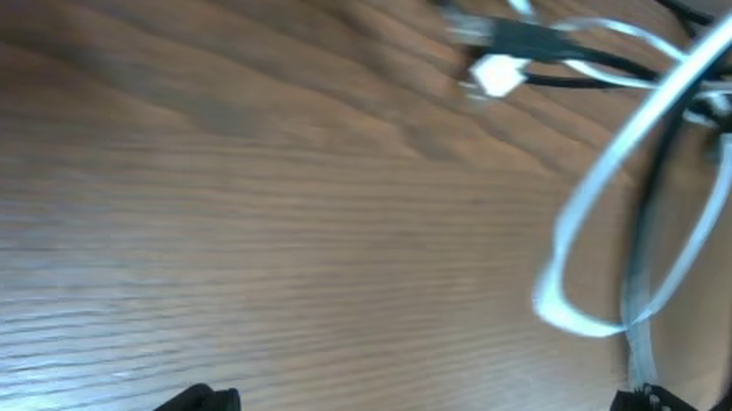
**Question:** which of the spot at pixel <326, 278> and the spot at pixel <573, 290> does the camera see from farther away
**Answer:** The more distant is the spot at pixel <573, 290>.

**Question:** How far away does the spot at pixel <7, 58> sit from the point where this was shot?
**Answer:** Estimated at 14.0 cm.

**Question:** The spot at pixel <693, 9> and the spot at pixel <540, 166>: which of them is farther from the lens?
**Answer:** The spot at pixel <693, 9>, I'd say.

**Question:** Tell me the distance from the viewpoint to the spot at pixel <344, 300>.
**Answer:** Its depth is about 20.7 cm.

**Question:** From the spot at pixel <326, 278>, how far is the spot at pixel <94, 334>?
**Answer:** ~7.6 cm

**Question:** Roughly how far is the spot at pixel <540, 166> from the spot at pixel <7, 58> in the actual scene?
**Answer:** I get 21.9 cm.

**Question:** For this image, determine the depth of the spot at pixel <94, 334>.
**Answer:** The depth is 15.8 cm.

